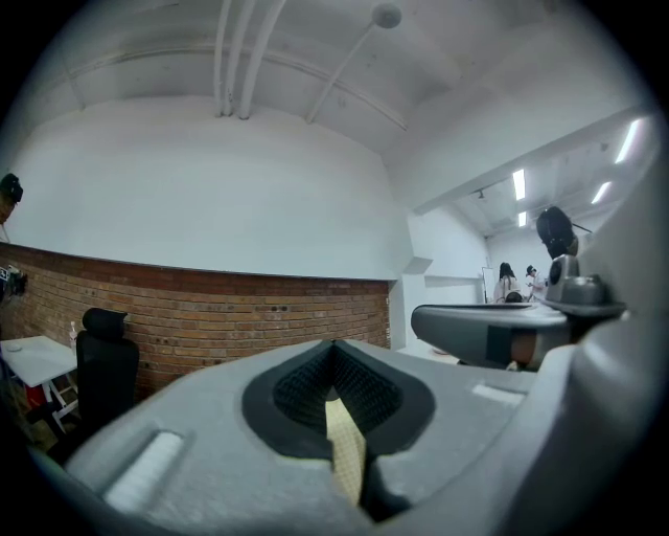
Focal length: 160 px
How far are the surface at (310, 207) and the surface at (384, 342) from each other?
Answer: They're about 1.46 m apart.
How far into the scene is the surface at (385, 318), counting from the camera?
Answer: I'd estimate 1.54 m.
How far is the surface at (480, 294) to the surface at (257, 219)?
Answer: Around 5.36 m.
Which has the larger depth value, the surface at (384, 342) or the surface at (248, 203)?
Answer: The surface at (384, 342) is farther.
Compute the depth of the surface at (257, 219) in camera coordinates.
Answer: Maybe 0.96 m.
